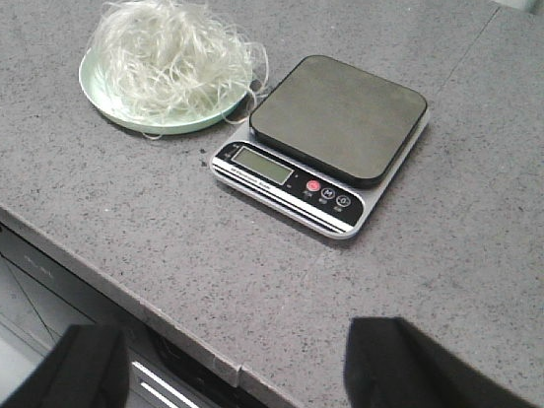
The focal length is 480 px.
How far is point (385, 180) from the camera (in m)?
0.43
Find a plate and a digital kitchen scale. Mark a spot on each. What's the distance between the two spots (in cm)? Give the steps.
Plate: pixel (92, 82), depth ~ 51.6 cm
Digital kitchen scale: pixel (319, 151), depth ~ 43.2 cm
Offset across the image ~ 24.1 cm
Depth offset = 51.6 - 43.2 = 8.4 cm
Straight-line distance = sqrt(offset across the image**2 + depth offset**2) = sqrt(24.1**2 + 8.4**2) = 25.5 cm
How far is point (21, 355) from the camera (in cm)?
118.6
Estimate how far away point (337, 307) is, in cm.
37.9
